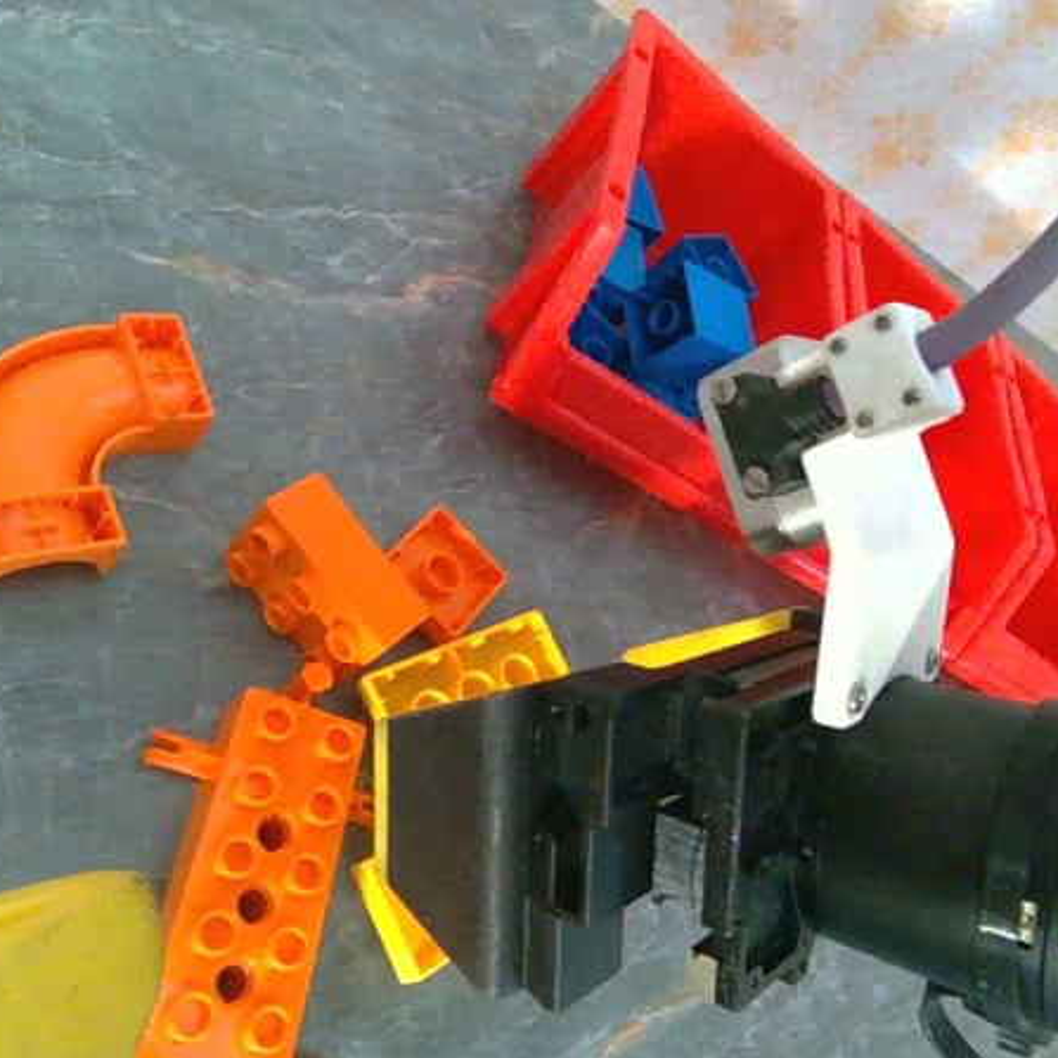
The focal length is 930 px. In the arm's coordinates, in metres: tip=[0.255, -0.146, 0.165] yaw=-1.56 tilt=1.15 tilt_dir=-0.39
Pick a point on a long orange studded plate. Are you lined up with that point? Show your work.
Long orange studded plate: pixel (252, 926)
Spot straight below the gripper: (172, 1020)
Error right in the picture ≈ 0.012 m
Error up in the picture ≈ 0.020 m
Picture right, in the arm's axes = (cos(yaw), sin(yaw)) = (cos(-1.56), sin(-1.56)) = (0.011, -1.000)
Picture up, in the arm's axes = (-sin(yaw), cos(yaw)) = (1.000, 0.011)
Move = error right × picture right + error up × picture up = 0.012 × (0.011, -1.000) + 0.020 × (1.000, 0.011) = (0.020, -0.012) m
New position = tip + move = (0.255, -0.146) + (0.020, -0.012) = (0.275, -0.158) m
Distance to move = √(0.020² + (-0.012)²) = 0.023 m
Lined up (within 0.02 m)? 0.023 ≥ 0.02, so no
